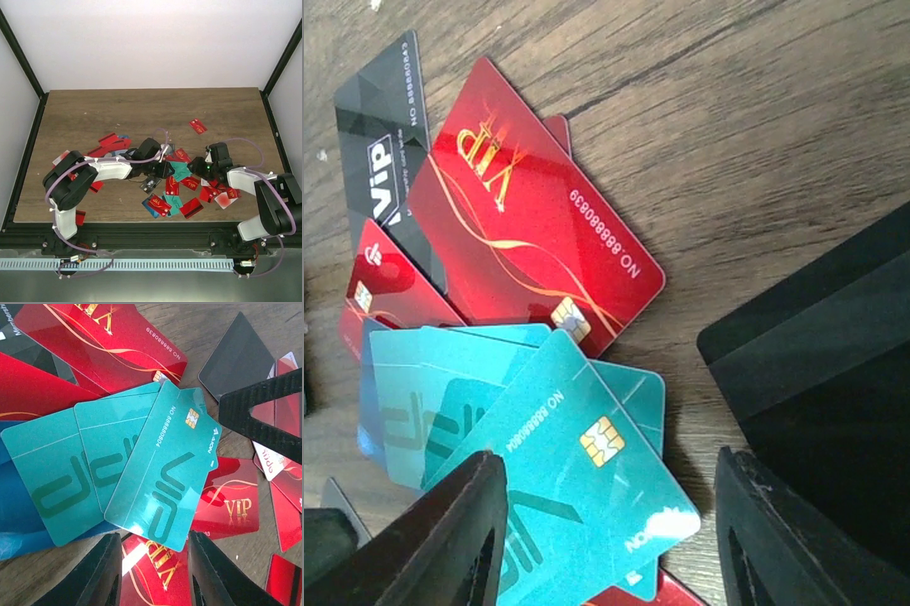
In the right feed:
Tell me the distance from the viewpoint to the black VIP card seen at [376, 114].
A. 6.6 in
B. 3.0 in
A
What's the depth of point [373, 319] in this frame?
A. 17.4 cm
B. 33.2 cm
A
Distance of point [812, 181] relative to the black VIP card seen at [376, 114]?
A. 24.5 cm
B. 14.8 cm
B
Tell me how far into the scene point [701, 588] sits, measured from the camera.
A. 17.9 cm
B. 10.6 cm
B
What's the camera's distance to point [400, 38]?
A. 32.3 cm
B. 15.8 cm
B
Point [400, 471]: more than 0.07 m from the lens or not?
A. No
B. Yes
B
